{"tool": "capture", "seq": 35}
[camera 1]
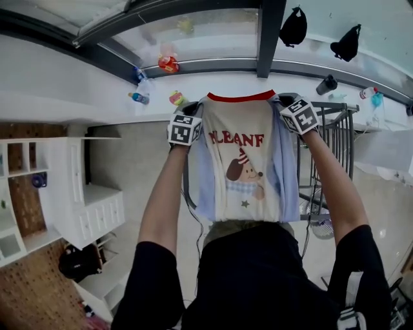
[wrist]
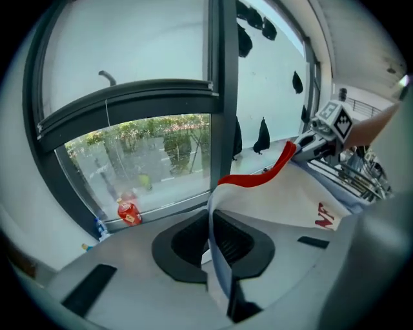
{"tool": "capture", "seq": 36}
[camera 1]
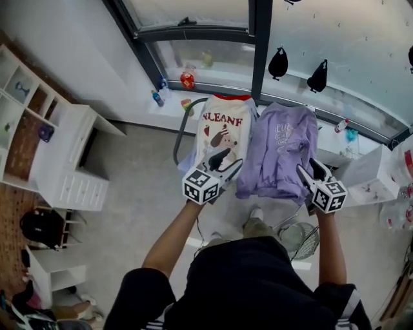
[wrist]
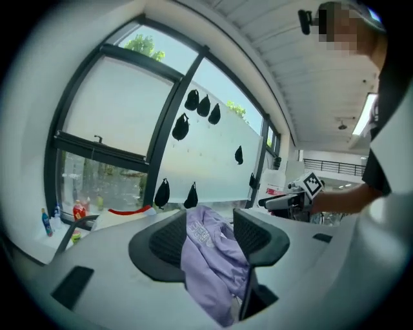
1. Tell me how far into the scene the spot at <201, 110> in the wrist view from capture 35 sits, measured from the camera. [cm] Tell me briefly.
38.0 cm.
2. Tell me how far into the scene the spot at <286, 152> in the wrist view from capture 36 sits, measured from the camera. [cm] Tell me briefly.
Looks like 211.2 cm.
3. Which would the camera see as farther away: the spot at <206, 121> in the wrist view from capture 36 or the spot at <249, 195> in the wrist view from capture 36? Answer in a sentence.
I think the spot at <249, 195> in the wrist view from capture 36.
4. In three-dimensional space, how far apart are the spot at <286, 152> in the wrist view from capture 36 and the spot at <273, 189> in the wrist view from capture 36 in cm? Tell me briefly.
Best guess: 192.7 cm.
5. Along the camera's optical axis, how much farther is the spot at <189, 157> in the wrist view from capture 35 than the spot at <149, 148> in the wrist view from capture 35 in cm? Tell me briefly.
Looks like 12.3 cm.
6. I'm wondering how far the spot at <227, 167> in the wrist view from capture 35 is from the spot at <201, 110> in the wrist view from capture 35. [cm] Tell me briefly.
Around 33.3 cm, point to point.
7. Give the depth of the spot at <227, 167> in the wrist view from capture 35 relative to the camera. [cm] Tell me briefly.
Maybe 55.3 cm.
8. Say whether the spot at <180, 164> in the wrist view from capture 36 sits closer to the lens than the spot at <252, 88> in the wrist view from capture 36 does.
yes
